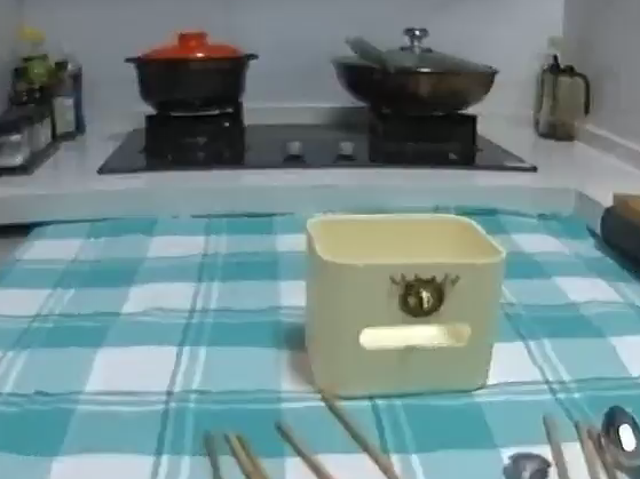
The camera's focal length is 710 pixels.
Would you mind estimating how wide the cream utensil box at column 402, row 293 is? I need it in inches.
About 6.5 inches.
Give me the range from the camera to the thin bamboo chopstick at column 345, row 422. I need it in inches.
Looks like 22.2 inches.
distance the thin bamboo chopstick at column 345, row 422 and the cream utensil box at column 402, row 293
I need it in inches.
Somewhere around 4.5 inches.
